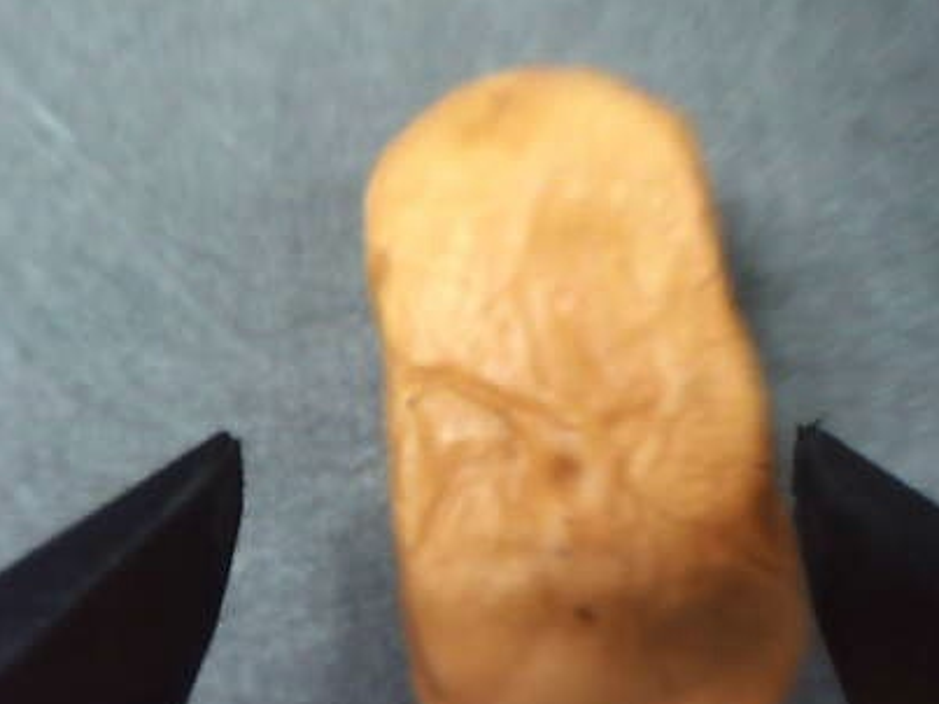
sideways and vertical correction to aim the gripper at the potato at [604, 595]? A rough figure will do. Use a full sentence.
To point right at the potato at [604, 595], I need to shift 0.01m to the right and 0.01m down.
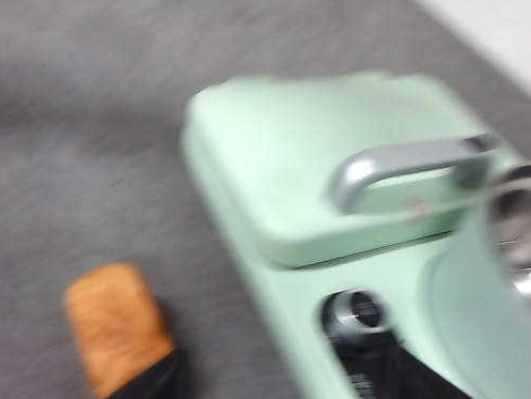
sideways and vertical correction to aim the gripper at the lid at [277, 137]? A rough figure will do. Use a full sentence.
To point right at the lid at [277, 137], I need to shift 0.01m to the left and 0.02m up.
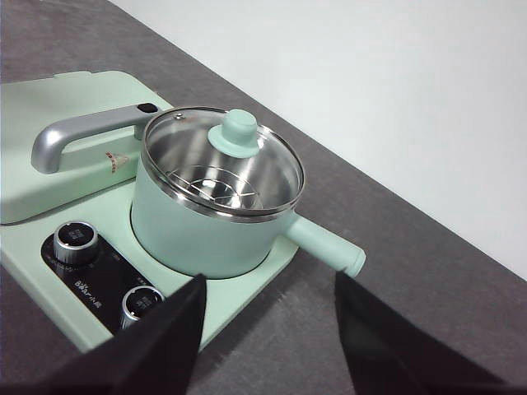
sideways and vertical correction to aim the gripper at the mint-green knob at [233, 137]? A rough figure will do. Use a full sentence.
To point right at the mint-green knob at [233, 137], I need to shift 0.03m to the left and 0.00m up.
